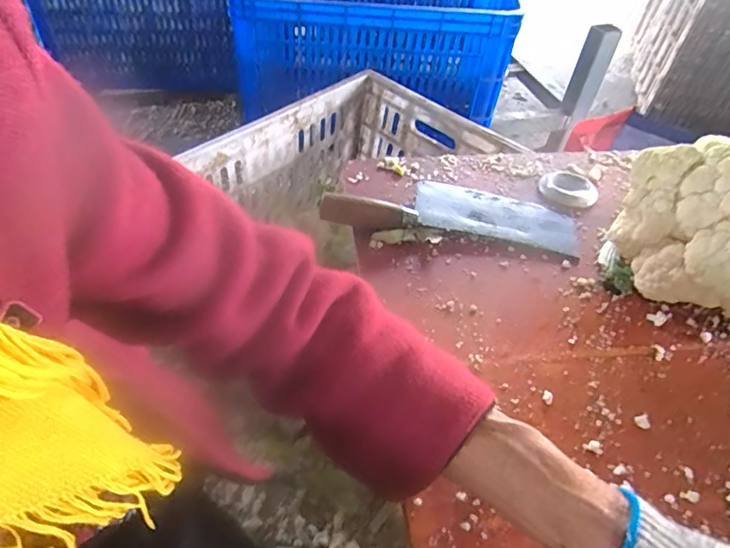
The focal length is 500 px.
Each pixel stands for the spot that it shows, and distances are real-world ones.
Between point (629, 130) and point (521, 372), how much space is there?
564 millimetres

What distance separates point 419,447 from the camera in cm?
27.5

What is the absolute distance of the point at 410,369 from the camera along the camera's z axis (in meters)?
0.279

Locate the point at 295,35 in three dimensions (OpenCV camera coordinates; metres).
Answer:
(-0.122, -0.413, 0.852)

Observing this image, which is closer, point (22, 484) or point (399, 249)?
point (22, 484)

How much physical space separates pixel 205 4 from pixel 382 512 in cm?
100.2

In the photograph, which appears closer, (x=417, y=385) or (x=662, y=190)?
(x=417, y=385)

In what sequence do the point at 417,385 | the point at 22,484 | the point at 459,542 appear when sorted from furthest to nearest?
the point at 459,542, the point at 417,385, the point at 22,484

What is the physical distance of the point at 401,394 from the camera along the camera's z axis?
27.6cm

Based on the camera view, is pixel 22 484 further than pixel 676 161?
No

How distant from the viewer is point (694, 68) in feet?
4.058

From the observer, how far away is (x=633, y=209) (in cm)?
47.6

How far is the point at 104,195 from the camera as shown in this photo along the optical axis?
0.205 m

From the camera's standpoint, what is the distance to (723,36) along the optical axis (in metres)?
1.158

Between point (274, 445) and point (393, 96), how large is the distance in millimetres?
587

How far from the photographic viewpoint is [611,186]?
588 mm

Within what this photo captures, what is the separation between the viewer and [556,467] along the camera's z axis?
25.0cm

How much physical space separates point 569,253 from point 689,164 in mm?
120

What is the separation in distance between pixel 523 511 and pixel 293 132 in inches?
26.07

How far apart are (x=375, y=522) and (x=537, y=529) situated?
1.439ft

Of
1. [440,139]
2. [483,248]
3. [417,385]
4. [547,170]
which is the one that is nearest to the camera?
[417,385]

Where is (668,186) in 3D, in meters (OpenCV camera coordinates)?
(0.258, -0.074, 0.450)

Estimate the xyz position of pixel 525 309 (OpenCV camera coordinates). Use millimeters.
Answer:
(140, 31, 453)
